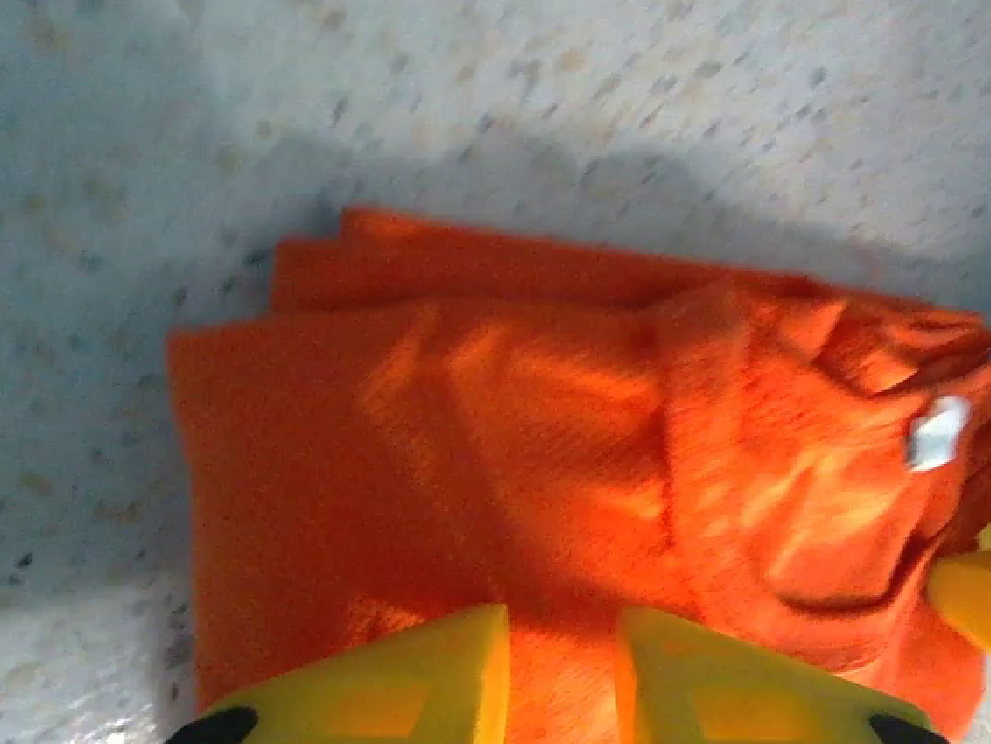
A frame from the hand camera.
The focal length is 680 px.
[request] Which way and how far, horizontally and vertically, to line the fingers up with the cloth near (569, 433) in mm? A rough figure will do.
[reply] Right: 1 mm; up: 20 mm
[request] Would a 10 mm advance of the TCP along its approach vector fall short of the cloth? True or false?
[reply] True
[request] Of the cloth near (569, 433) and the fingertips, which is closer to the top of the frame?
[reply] The cloth near (569, 433)
